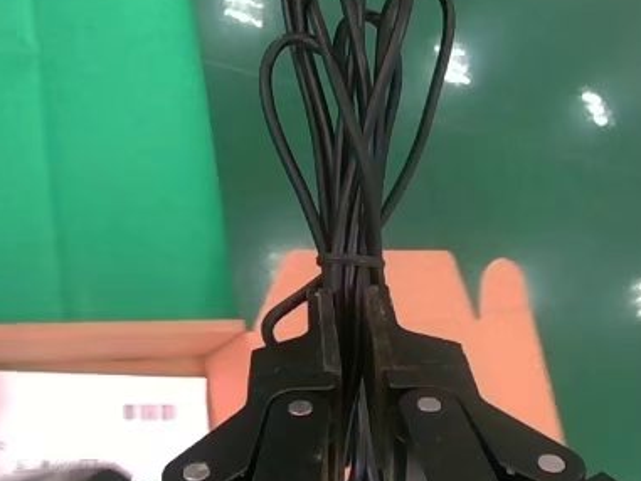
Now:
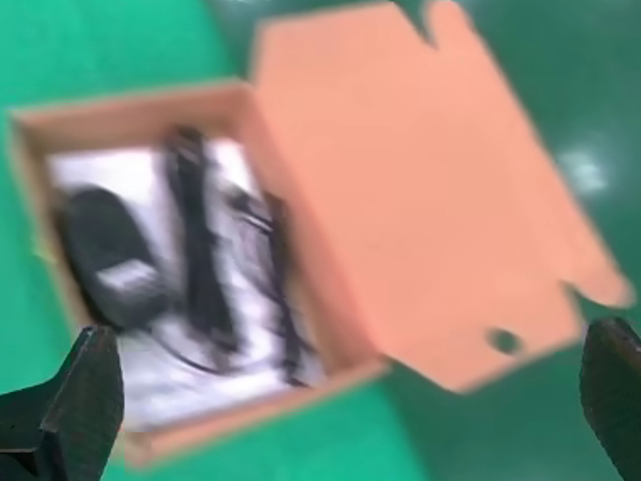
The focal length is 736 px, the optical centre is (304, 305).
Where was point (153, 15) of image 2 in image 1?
[144, 169]
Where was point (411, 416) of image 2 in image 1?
out of view
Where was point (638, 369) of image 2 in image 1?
on the gripper
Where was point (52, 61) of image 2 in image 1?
out of view
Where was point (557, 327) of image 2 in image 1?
out of view
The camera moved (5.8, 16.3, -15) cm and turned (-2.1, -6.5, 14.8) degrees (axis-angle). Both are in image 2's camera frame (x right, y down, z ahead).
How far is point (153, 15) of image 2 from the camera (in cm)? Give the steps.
In image 1: (144, 169)
Lens distortion: small
Corrected for the turn = (144, 169) rotated by (2.1, 6.5, -14.8) degrees = (196, 179)
Disparity in y = 179 - 15 = 164 px
Pixels from centre = 179 - 305 = -126 px
Depth = (focal length × move down - pixels from centre × move ahead) / disparity = (736 × 16.3 - (-126) × (-15)) / 164 = (11996.8 - 1890) / 164 = 10106.8 / 164 = 61.6 cm
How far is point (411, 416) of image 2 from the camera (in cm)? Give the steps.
In image 1: out of view, so can't triangulate
Depth by eye ≈ 54.6 cm
